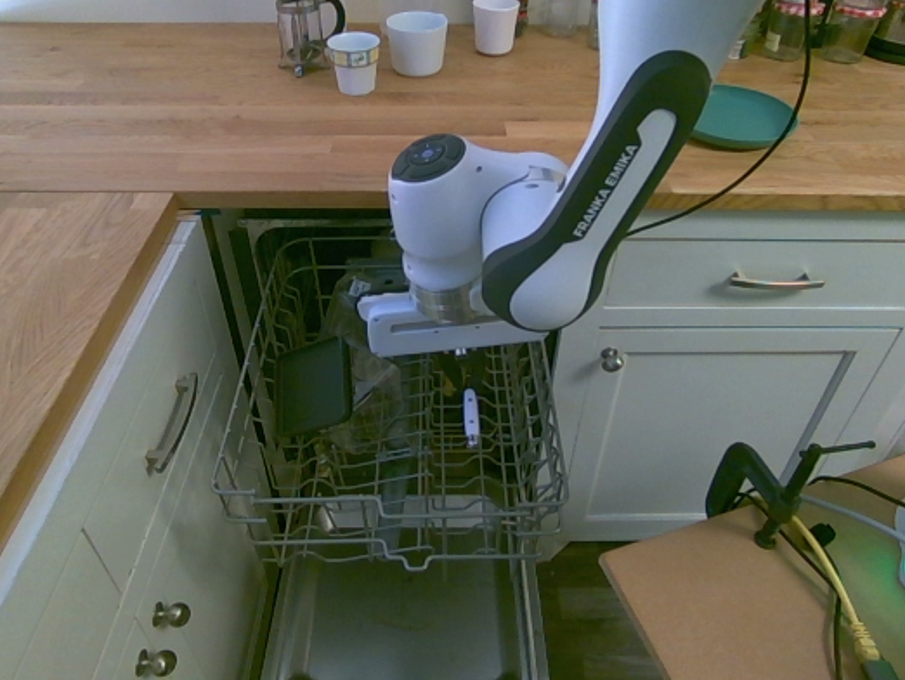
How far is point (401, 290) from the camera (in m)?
0.72
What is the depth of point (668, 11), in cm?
46.8
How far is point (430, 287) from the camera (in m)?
0.67
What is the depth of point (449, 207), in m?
0.60
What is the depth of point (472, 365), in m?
0.80
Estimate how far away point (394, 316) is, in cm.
73.1
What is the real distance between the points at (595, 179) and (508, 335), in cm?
28.4
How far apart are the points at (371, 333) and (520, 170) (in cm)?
25.1
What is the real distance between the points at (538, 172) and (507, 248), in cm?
9.6
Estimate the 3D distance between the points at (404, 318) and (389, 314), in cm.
1.7
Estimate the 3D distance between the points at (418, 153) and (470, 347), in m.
0.26
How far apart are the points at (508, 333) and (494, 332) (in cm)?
1.5
